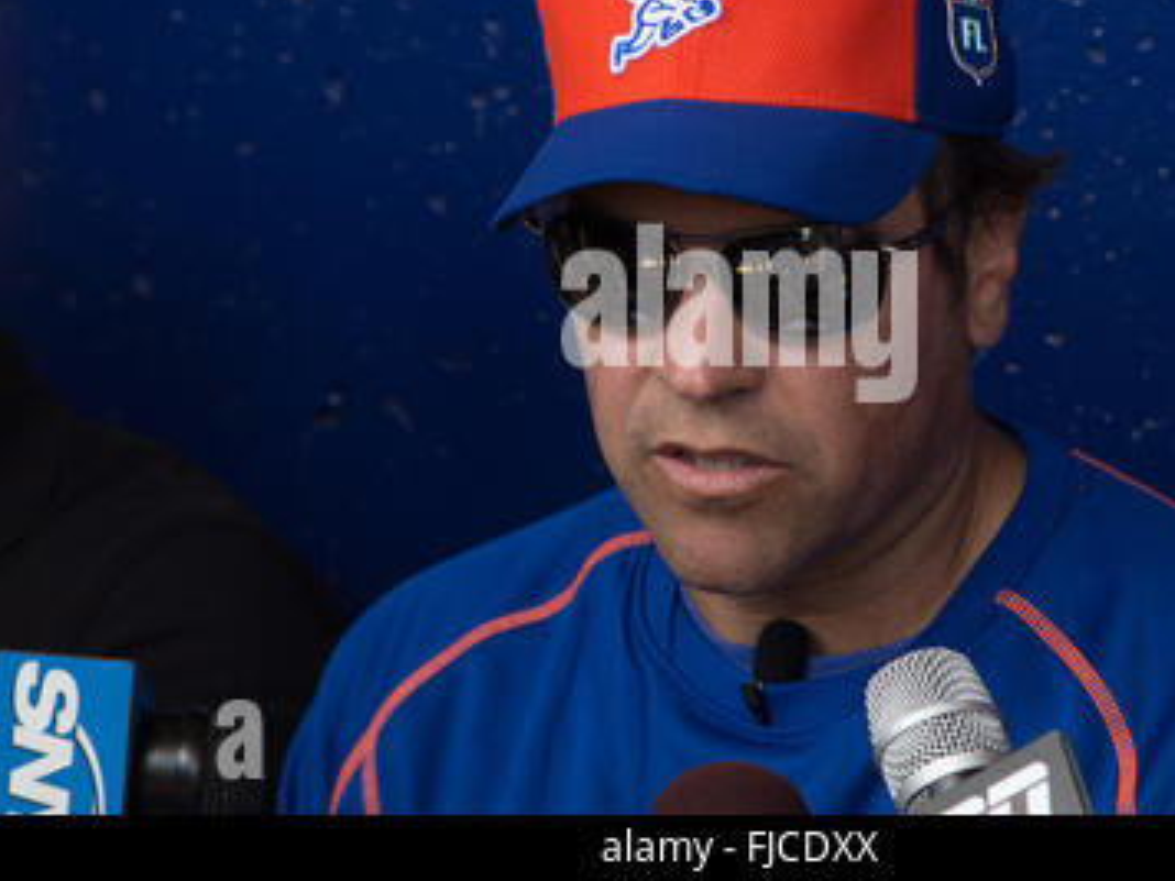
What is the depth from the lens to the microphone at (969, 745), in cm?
150.3
